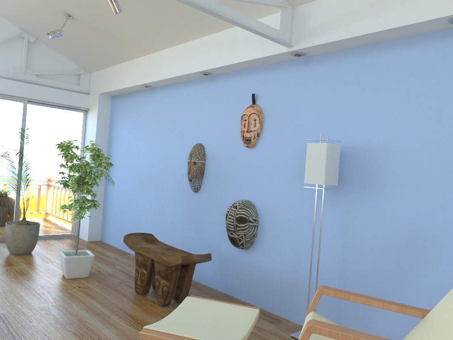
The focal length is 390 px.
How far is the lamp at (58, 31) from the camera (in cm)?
458.4
